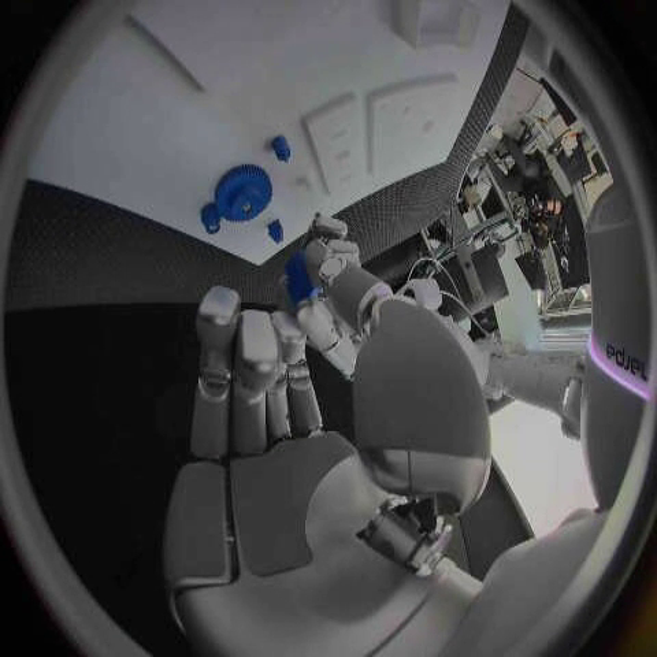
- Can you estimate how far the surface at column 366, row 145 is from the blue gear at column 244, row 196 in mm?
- about 143 mm
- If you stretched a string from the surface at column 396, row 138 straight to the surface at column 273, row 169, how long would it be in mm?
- about 152 mm
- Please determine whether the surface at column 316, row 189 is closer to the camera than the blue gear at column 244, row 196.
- no
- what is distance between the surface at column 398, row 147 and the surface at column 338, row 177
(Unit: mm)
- about 89 mm
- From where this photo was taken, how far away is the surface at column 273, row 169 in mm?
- about 160 mm
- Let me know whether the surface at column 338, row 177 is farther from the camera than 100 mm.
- yes
